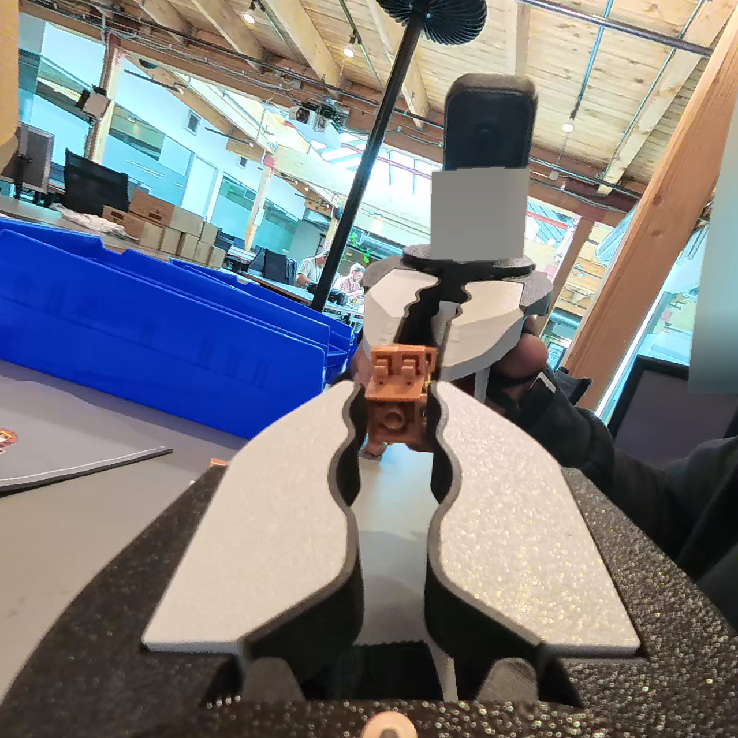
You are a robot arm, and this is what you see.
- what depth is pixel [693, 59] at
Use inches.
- Depth: 128.5 inches.
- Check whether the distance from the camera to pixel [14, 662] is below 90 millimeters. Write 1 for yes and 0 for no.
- 0
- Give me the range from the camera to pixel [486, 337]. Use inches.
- About 7.0 inches.
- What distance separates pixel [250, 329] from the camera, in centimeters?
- 39.0 centimeters, roughly.
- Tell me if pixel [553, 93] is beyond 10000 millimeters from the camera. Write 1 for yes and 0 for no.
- 0
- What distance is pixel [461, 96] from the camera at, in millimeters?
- Depth: 242 millimeters.
